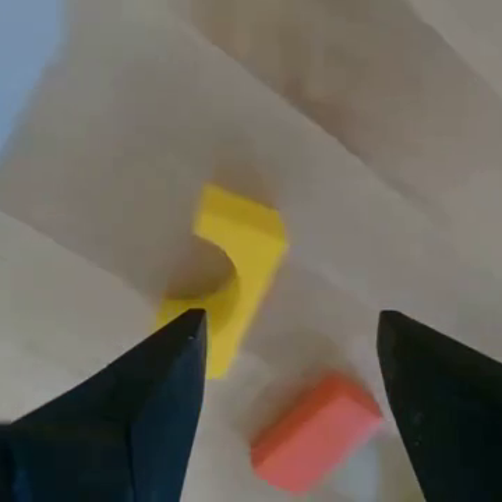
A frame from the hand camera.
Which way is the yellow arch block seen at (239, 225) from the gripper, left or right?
I'd say left.
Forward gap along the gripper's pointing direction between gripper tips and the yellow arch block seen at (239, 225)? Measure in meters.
Roughly 0.046 m.
